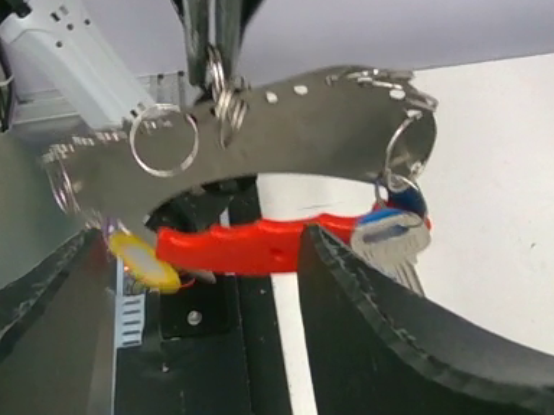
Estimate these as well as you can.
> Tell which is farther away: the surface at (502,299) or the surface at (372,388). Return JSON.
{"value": "surface at (502,299)"}
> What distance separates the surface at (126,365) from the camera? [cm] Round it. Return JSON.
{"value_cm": 60}
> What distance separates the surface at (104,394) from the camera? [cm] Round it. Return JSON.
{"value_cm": 59}
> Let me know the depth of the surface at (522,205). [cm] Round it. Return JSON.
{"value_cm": 71}
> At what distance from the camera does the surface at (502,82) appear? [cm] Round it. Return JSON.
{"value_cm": 83}
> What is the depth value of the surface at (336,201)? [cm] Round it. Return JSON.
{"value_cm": 72}
